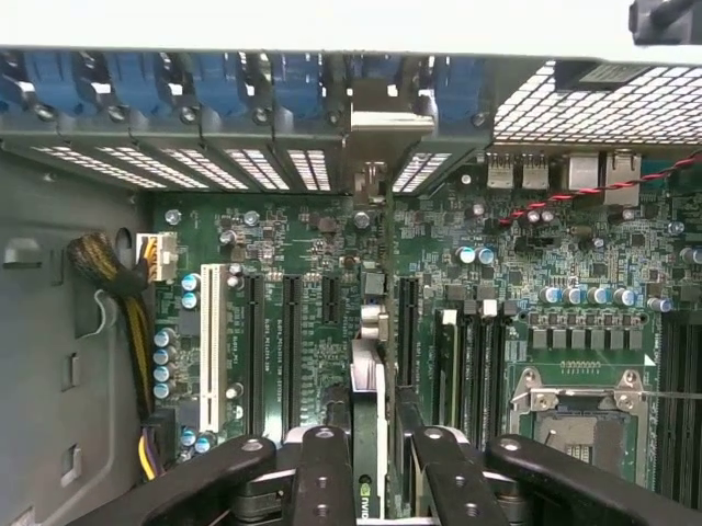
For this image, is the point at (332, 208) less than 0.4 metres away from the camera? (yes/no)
Yes
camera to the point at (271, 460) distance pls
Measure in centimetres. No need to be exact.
Looks like 10 centimetres.
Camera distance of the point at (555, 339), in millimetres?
About 225 millimetres.
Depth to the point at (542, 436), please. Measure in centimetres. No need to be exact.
Approximately 23 centimetres.
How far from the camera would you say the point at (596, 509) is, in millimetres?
The depth is 81 millimetres.
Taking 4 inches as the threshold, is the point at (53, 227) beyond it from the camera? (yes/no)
Yes
